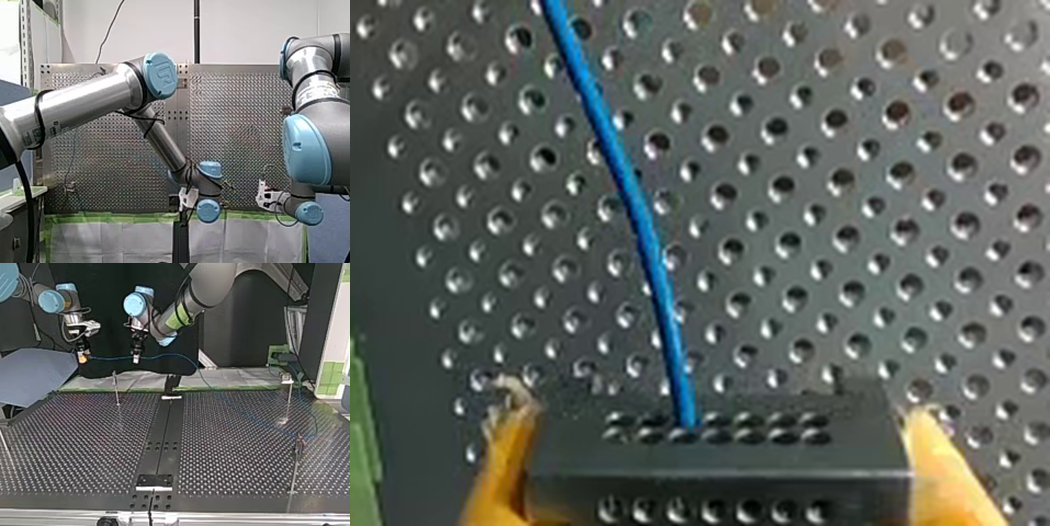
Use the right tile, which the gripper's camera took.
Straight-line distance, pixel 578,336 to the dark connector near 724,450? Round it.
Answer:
Roughly 0.27 m.
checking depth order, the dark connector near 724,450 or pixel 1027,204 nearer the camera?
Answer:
Looks like the dark connector near 724,450.
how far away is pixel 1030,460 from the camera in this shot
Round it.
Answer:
Roughly 0.39 m from the viewpoint.
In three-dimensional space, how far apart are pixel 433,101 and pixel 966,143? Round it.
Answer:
My estimate is 0.18 m.
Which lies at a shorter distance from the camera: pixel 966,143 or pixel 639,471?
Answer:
Should be pixel 639,471.
